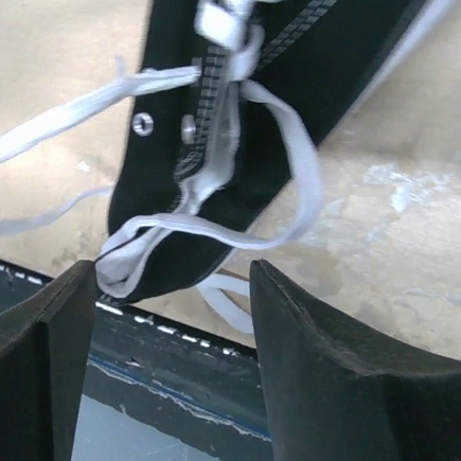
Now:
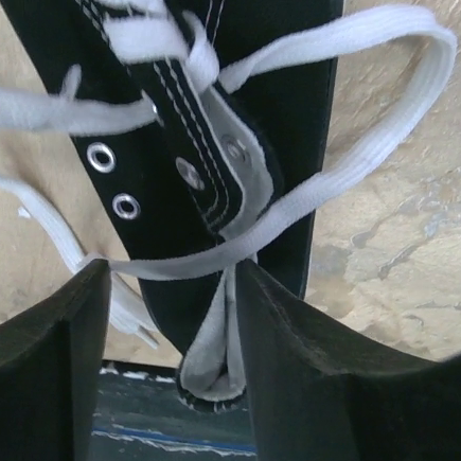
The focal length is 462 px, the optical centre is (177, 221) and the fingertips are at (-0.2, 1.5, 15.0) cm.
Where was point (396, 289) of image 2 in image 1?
[380, 269]
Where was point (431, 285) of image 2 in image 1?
[414, 268]
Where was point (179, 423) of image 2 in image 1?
[206, 391]
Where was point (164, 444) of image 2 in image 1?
[193, 409]
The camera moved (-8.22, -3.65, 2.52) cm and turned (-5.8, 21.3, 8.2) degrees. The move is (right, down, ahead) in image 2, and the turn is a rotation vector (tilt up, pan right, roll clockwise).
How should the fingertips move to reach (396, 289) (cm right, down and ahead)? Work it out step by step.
Same point in image 1: (380, 269)
Lens distortion: small
Corrected for the turn = (380, 269) rotated by (5.8, -21.3, -8.2) degrees = (198, 204)
Shift in x = 198 - 396 = -198 px
Pixels from centre = 198 - 177 = 21 px
Depth = (focal length * move right - pixels from centre * move ahead) / shift = (462 * (-8.22) - 21 * 2.52) / (-198) = (-3797.64 - 52.92) / (-198) = -3850.56 / (-198) = 19.4 cm
Right of the camera = (x - centre x) * depth / focal length = (396 - 177) * 19.4 / 462 = 9.2 cm
Down from the camera = (y - centre y) * depth / focal length = (289 - 221) * 19.4 / 462 = 2.9 cm
Offset = (right, down, depth) - fingertips = (9.2, 2.9, 19.4) - (-0.2, 1.5, 15.0) = (9.4, 1.4, 4.4) cm
Between the fingers? no
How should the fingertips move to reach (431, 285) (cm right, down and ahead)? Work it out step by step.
Same point in image 1: (414, 268)
Lens distortion: small
Corrected for the turn = (414, 268) rotated by (5.8, -21.3, -8.2) degrees = (225, 199)
Shift in x = 225 - 431 = -206 px
Pixels from centre = 225 - 177 = 48 px
Depth = (focal length * move right - pixels from centre * move ahead) / shift = (462 * (-8.22) - 48 * 2.52) / (-206) = (-3797.64 - 120.96) / (-206) = -3918.6 / (-206) = 19.0 cm
Right of the camera: about 10.6 cm
Down from the camera: about 2.6 cm
Offset = (right, down, depth) - fingertips = (10.6, 2.6, 19.0) - (-0.2, 1.5, 15.0) = (10.8, 1.1, 4.0) cm
Between the fingers? no
